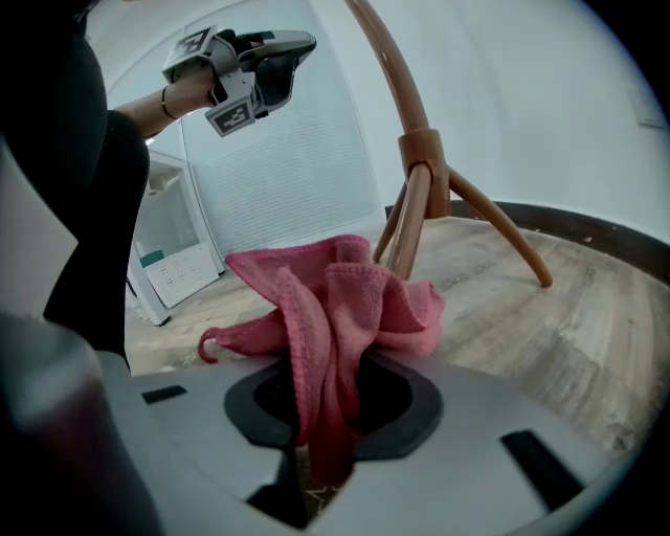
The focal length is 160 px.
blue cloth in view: no
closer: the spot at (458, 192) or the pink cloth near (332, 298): the pink cloth near (332, 298)
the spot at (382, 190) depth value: 84.7 cm
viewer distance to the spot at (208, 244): 78.7 cm
